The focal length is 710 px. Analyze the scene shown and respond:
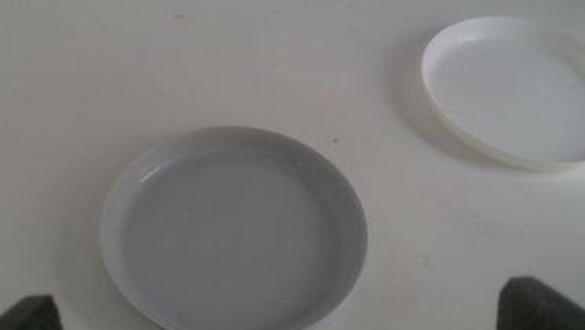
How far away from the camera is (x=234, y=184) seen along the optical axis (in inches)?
20.86

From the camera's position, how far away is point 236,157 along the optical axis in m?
0.55

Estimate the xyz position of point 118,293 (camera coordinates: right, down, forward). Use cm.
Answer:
(-11.5, 8.4, 46.5)

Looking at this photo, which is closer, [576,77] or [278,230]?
[278,230]

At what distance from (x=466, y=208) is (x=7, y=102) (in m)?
0.38

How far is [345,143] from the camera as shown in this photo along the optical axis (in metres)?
0.58

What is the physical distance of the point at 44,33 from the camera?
0.64 metres

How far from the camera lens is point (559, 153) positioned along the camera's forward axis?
23.35 inches

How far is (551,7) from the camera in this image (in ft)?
2.44

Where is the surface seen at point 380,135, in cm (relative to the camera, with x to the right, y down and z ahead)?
(7.3, -2.4, 58.9)

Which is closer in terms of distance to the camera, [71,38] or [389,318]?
[389,318]

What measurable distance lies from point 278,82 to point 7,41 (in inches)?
9.60

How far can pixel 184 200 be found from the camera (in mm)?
515

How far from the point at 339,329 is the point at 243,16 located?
0.34m

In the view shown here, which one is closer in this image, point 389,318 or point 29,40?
point 389,318

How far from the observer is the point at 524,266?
1.677 feet

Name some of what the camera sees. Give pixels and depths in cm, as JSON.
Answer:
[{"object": "white bowl", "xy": [527, 91], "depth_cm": 64.3}, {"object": "grey bowl", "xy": [231, 234], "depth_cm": 49.9}]

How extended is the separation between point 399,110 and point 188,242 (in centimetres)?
22.8
